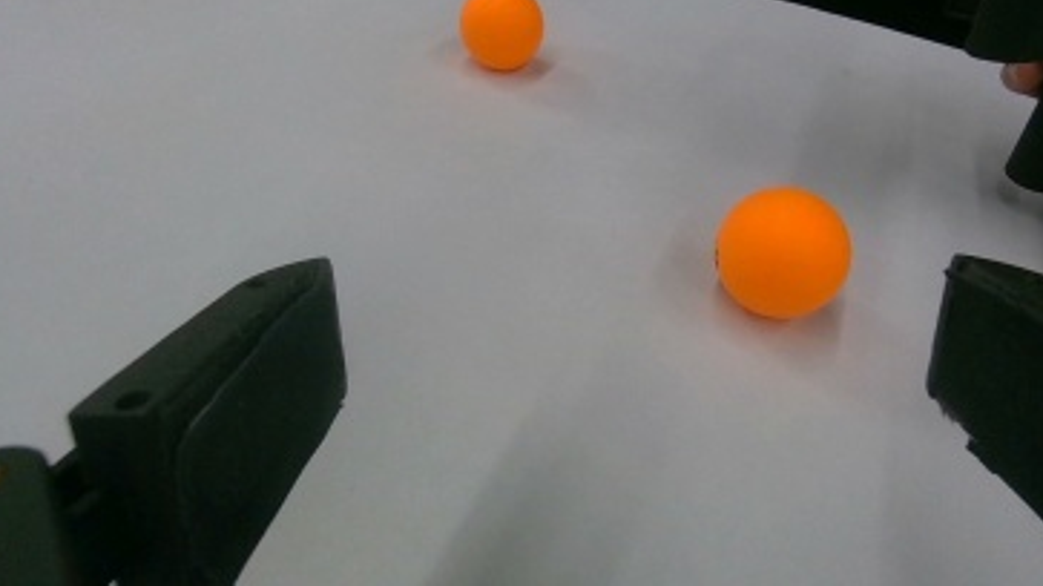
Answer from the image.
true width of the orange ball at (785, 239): 3.8 cm.
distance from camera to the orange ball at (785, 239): 17.7 cm.
